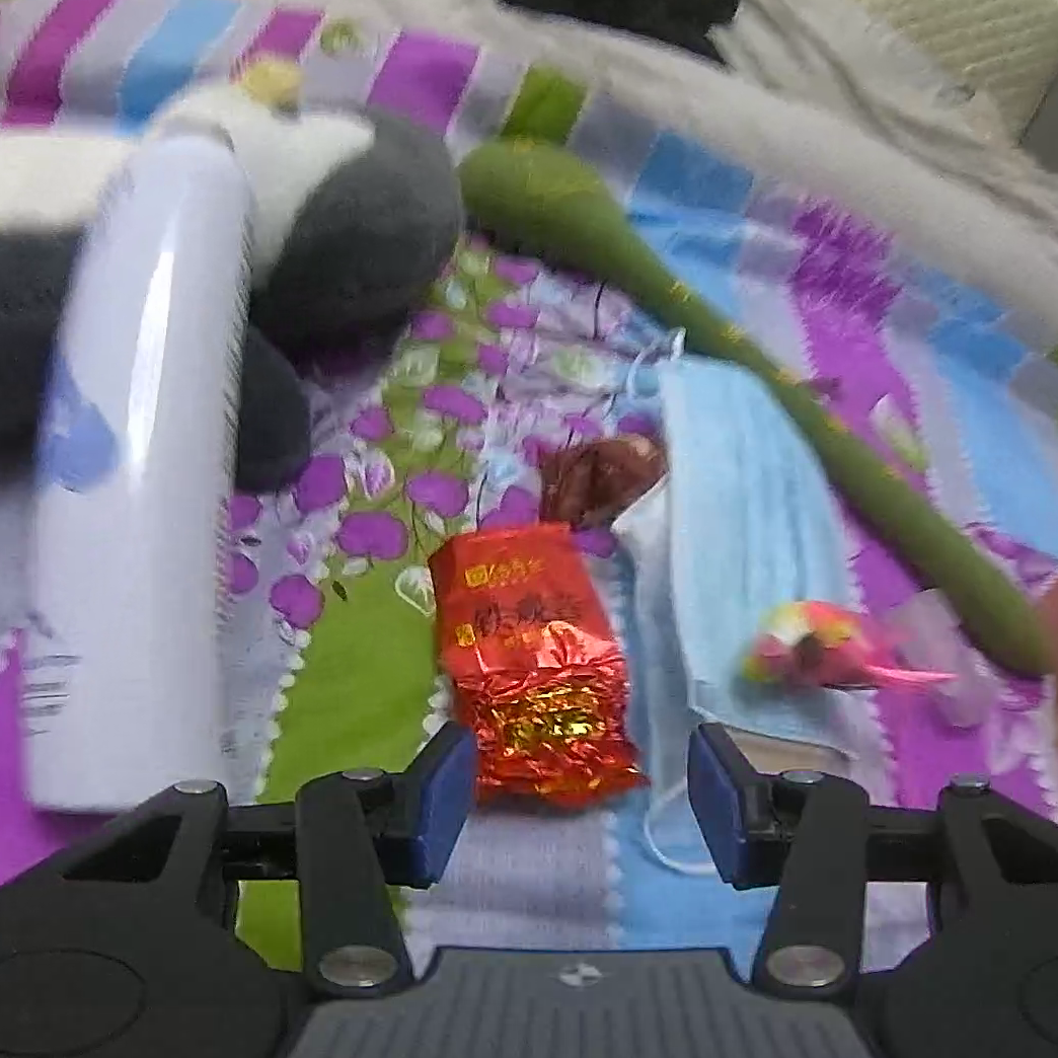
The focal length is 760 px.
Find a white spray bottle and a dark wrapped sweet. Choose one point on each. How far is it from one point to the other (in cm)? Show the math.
White spray bottle: pixel (131, 497), depth: about 16.4 cm
Dark wrapped sweet: pixel (602, 476), depth: about 28.6 cm
Difference across the image: about 12.0 cm
Depth difference = 28.6 - 16.4 = 12.2 cm
Total distance = sqrt(difference across the image^2 + depth difference^2) = sqrt(12.0^2 + 12.2^2) = 17.1 cm
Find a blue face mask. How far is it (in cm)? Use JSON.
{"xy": [749, 537], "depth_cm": 27.6}
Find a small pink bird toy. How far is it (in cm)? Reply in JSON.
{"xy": [820, 649], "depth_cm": 23.0}
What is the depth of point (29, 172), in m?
0.189
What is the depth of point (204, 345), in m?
0.188
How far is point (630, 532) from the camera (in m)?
0.266
